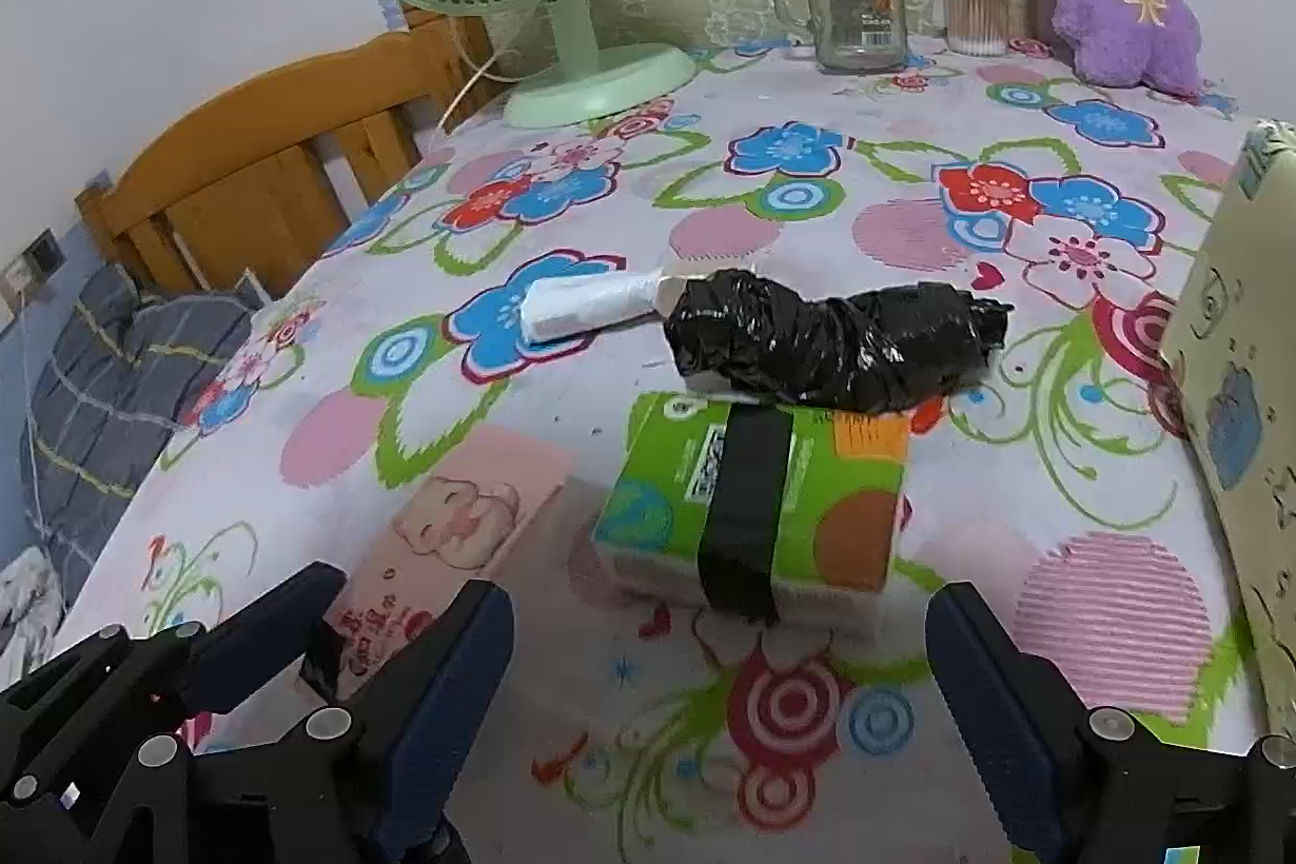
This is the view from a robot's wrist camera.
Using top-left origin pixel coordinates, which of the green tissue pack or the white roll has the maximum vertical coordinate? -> the green tissue pack
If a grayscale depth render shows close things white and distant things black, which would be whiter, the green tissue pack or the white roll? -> the green tissue pack
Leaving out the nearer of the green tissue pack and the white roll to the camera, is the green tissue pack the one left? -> no
